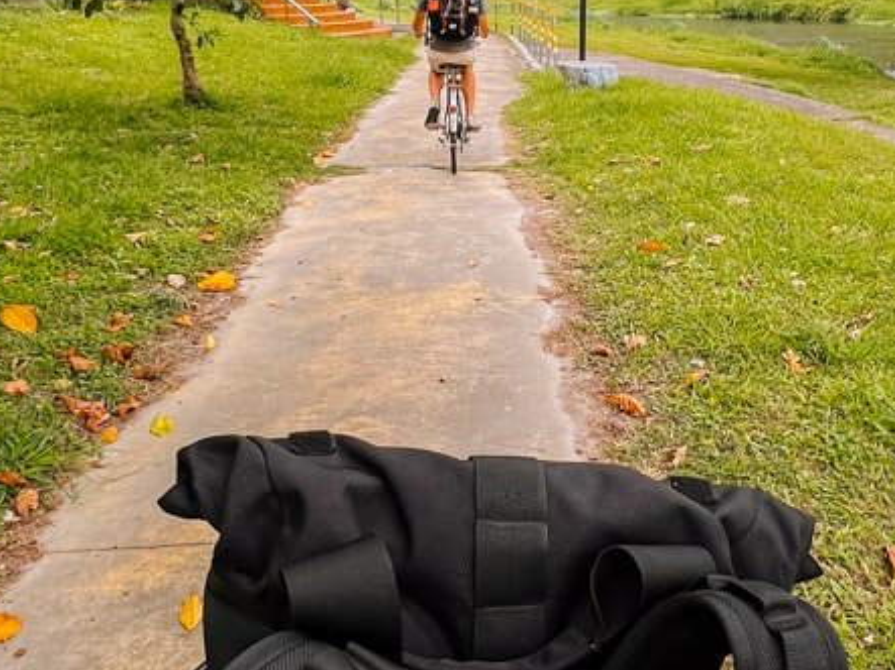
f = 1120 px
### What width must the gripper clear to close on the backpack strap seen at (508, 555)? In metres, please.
roughly 0.044 m

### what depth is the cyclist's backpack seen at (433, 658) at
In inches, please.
It's 26.4 in away.

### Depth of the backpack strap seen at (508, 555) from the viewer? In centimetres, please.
Close to 67.2 cm.

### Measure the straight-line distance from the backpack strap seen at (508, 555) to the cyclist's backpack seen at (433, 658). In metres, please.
Roughly 0.076 m.

